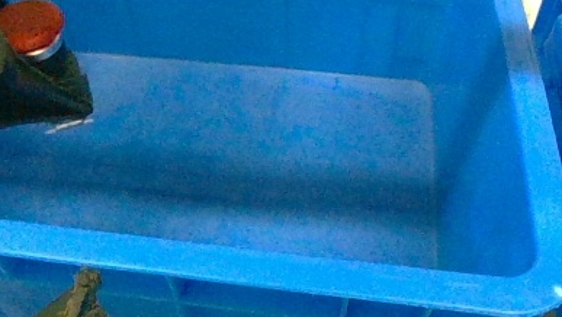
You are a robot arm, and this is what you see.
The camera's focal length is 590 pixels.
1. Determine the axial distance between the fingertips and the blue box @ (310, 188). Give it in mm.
Roughly 302 millimetres.
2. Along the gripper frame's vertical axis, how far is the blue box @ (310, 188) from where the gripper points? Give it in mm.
160 millimetres down.
